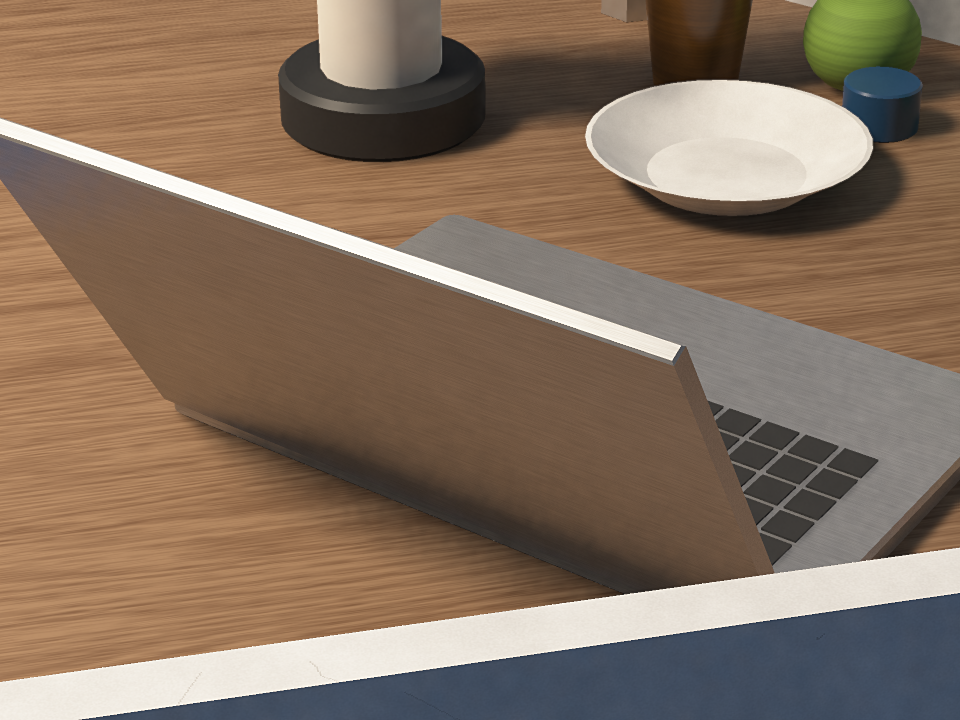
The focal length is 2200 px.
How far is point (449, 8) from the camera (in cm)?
142.5
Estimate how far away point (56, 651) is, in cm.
85.2
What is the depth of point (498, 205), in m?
1.18
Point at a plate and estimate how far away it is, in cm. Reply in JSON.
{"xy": [728, 144], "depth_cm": 123.3}
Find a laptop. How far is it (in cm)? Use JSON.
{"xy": [505, 379], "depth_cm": 76.4}
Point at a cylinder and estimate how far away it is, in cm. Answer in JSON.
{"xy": [884, 102], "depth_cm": 122.8}
